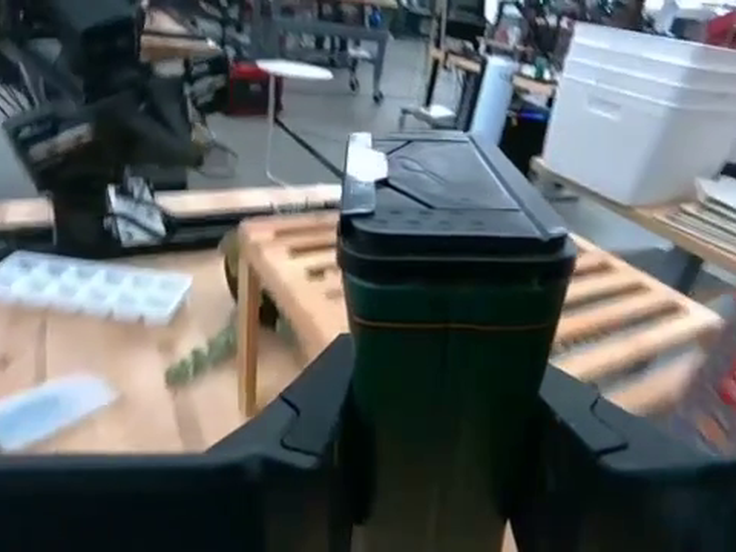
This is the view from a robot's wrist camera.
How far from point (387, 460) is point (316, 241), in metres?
0.261 metres

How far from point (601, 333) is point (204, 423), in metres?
0.302 metres

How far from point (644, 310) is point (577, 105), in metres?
0.928 metres

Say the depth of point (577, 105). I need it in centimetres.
108.9 centimetres

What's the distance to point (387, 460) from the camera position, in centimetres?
7.5 centimetres

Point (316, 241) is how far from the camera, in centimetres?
32.8 centimetres

